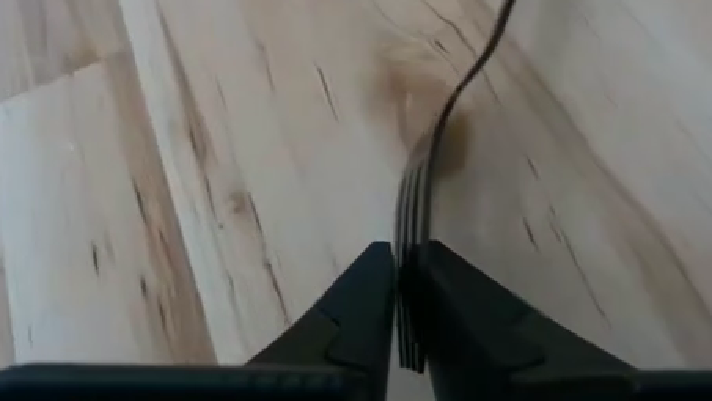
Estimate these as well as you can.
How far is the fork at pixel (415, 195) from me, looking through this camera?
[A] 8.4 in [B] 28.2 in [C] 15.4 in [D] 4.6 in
[D] 4.6 in
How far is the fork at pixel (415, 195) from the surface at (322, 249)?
1.0 in
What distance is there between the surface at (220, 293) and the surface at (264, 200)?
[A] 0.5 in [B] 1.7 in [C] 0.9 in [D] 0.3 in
[C] 0.9 in
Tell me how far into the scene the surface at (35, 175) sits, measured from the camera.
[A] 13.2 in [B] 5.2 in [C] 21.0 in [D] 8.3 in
[B] 5.2 in
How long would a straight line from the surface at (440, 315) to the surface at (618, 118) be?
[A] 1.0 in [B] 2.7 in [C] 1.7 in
[B] 2.7 in
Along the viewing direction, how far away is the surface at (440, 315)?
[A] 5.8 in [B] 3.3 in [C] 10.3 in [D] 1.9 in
[B] 3.3 in
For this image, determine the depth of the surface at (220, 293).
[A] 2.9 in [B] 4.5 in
[B] 4.5 in
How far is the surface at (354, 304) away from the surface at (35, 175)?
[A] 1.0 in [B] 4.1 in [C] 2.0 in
[B] 4.1 in
